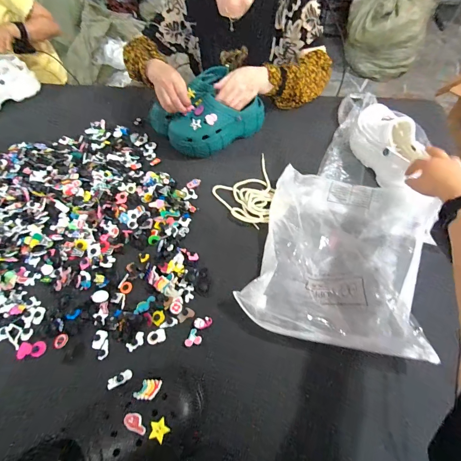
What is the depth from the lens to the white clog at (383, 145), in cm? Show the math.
Edges: (358, 115), (424, 155)
Real span across the line of sight ≈ 17.1 cm
Apparent span = sqrt((424 - 358)^2 + (155 - 115)^2) = 77 px
Focal length ≈ 280 px
Distance from the camera = focal length * real span / apparent span = 280 * 17.1 / 77 = 62.2 cm
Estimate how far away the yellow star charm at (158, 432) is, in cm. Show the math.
Edges: (161, 417), (161, 444)
Real span across the line of sight ≈ 3.4 cm
Apparent span = 444 - 417 = 27 px
Distance from the camera = focal length * real span / apparent span = 280 * 3.4 / 27 = 35.3 cm
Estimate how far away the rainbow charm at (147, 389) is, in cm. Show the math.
Edges: (157, 379), (139, 400)
Real span across the line of sight ≈ 3.8 cm
Apparent span = sqrt((157 - 139)^2 + (400 - 379)^2) = 28 px
Distance from the camera = focal length * real span / apparent span = 280 * 3.8 / 28 = 38.0 cm
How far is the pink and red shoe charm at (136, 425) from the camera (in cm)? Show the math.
Edges: (137, 413), (137, 434)
Real span across the line of sight ≈ 2.8 cm
Apparent span = 434 - 413 = 21 px
Distance from the camera = focal length * real span / apparent span = 280 * 2.8 / 21 = 37.3 cm
